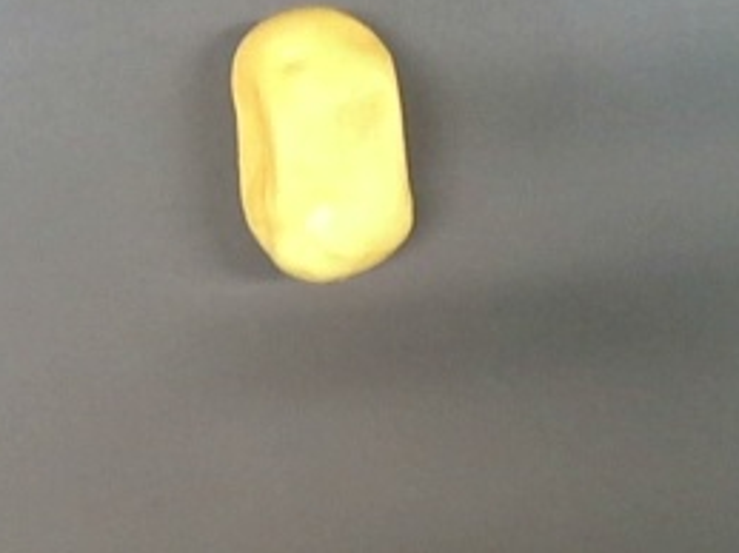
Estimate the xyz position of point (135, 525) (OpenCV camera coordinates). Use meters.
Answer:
(-0.086, 0.092, 0.402)

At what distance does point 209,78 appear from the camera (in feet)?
1.221

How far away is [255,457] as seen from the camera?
1.324ft

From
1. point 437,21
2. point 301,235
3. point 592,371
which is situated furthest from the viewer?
point 592,371

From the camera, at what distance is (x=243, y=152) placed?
34.4 cm

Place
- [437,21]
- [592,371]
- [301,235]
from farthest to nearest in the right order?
[592,371]
[437,21]
[301,235]

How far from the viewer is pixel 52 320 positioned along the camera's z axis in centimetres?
38.1

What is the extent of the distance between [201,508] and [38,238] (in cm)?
11.6

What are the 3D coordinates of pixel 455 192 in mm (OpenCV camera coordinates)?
(28, -29, 394)

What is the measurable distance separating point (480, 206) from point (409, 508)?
0.114 meters

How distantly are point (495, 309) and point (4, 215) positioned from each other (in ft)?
0.578

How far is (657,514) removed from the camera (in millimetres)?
430

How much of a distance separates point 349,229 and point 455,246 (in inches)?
2.64

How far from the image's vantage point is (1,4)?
357mm

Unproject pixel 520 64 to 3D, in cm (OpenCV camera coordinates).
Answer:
(5.0, -7.2, 38.8)

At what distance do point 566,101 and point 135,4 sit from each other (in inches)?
5.92

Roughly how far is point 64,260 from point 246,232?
2.56 inches

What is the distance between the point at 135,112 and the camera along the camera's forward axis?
37.1 cm

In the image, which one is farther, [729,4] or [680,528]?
[680,528]

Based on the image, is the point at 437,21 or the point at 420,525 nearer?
the point at 437,21

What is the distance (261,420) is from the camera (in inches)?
15.78

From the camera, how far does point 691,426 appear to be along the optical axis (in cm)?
42.4
